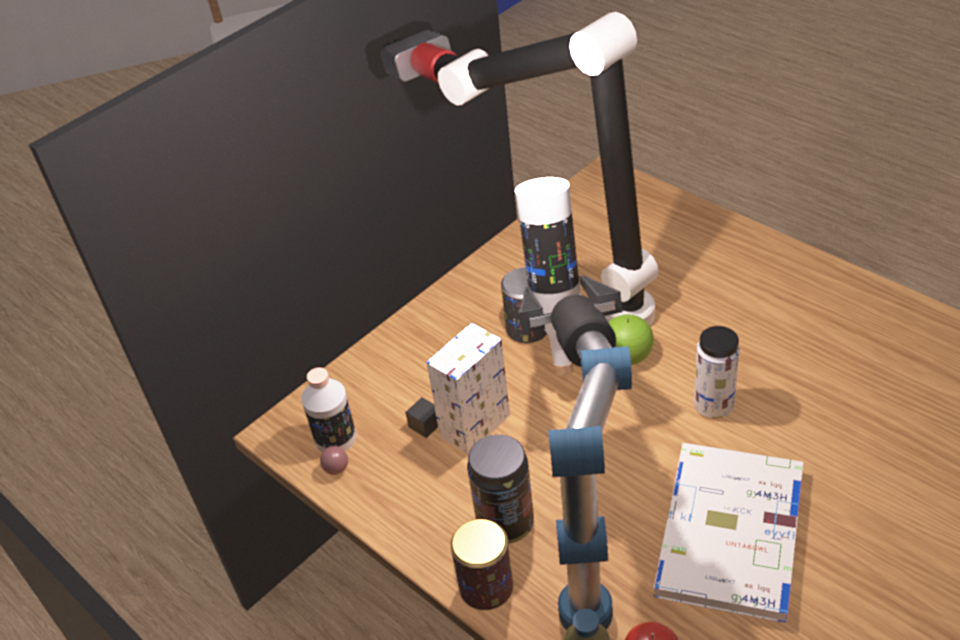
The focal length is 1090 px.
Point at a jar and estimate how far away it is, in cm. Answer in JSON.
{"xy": [501, 485], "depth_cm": 143.2}
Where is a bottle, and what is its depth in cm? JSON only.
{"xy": [328, 411], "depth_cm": 160.6}
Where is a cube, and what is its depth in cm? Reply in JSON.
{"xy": [422, 417], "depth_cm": 165.8}
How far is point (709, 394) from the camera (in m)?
1.611
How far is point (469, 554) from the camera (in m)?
1.389
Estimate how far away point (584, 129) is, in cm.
358.3
